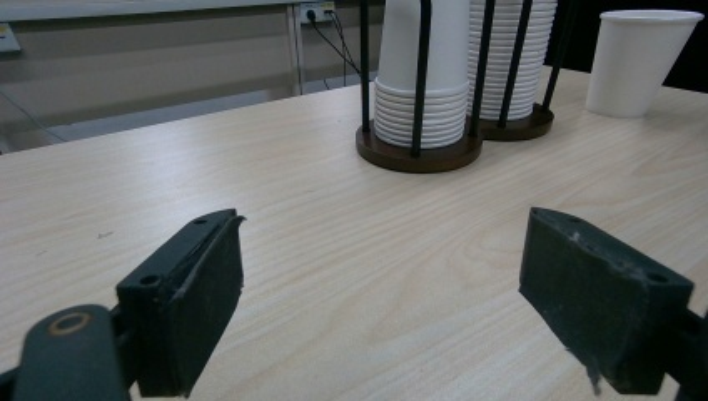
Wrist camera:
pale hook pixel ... not in the image
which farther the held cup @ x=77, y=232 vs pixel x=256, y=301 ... no held cup in view
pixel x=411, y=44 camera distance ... 252 mm
